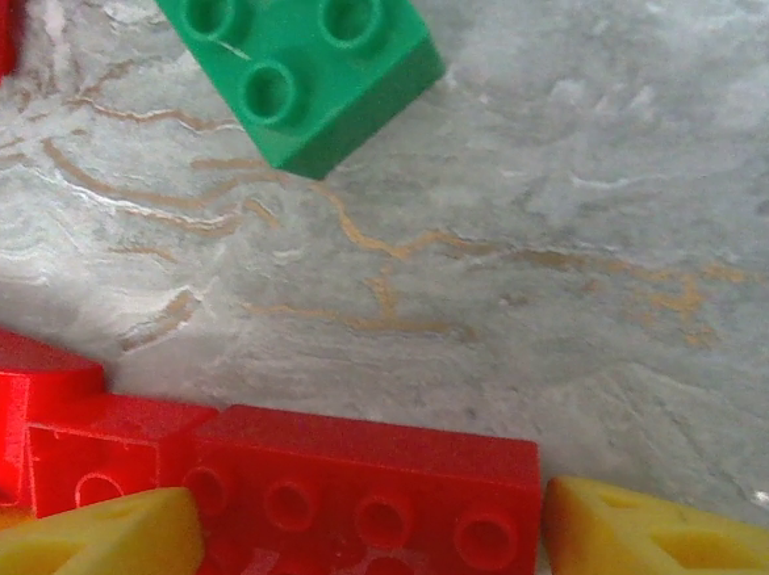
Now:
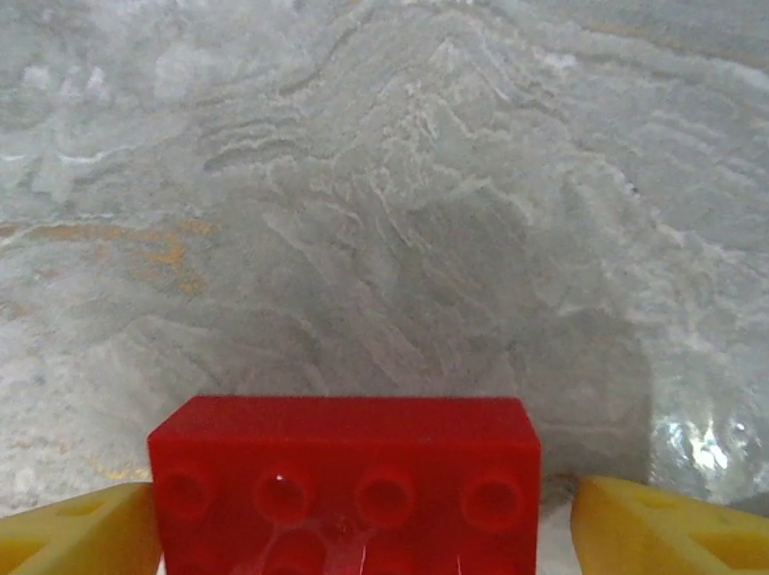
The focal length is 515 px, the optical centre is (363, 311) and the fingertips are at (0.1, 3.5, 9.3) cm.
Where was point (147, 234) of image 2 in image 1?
[658, 274]
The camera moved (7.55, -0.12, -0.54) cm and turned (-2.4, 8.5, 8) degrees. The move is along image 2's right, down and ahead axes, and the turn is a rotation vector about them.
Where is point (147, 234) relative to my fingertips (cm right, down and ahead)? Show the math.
Match in image 1: (658, 274)
Lens distortion: small
With the camera's turn undone = (658, 274) rotated by (2.4, -8.5, -8) degrees = (557, 222)
Disparity in x = 557 - 147 = 410 px
Pixels from centre = 557 - 363 = 194 px
Depth = (focal length * move right - pixels from centre * move ahead) / disparity = (515 * 7.55 - 194 * (-0.54)) / 410 = (3888.25 - (-104.76)) / 410 = 3993.01 / 410 = 9.7 cm
Right of the camera = (x - centre x) * depth / focal length = (147 - 363) * 9.7 / 515 = -4.1 cm
Down from the camera = (y - centre y) * depth / focal length = (234 - 311) * 9.7 / 515 = -1.5 cm
Offset = (right, down, depth) - fingertips = (-4.1, -1.5, 9.7) - (0.1, 3.5, 9.3) = (-4.2, -5.0, 0.4) cm
Is that point where the fingertips would close? no
